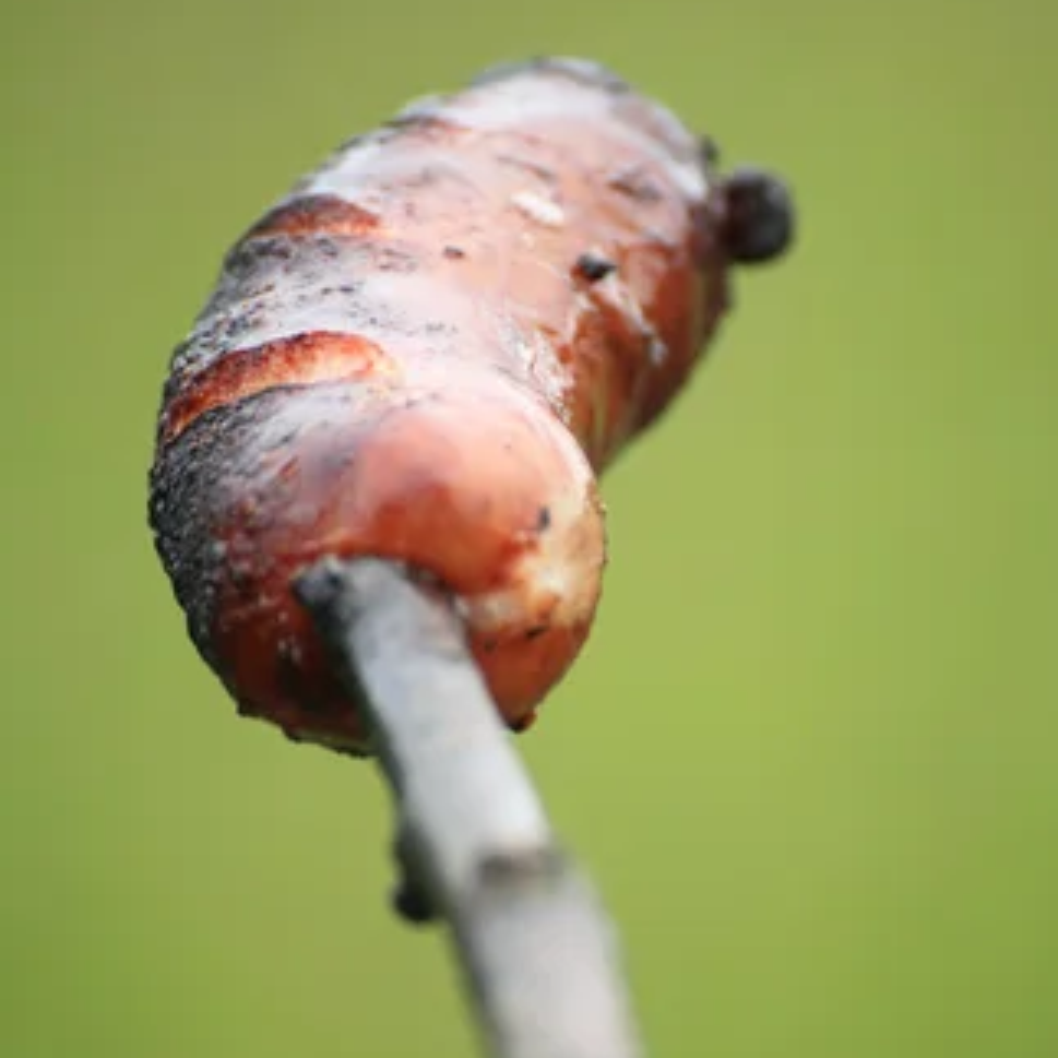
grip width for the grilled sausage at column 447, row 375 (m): 0.036
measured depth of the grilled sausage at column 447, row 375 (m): 0.300
